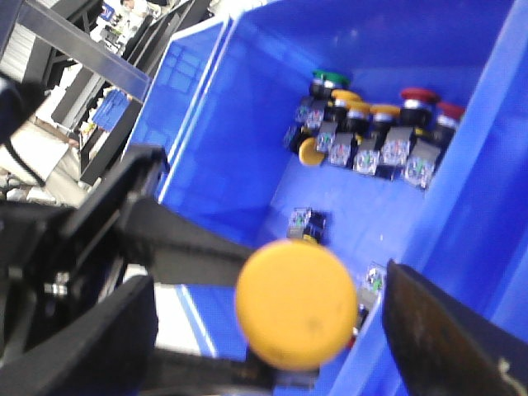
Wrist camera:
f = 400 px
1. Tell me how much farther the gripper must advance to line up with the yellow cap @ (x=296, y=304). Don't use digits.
Eight millimetres.
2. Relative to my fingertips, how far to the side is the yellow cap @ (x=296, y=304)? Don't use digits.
Nine millimetres right.
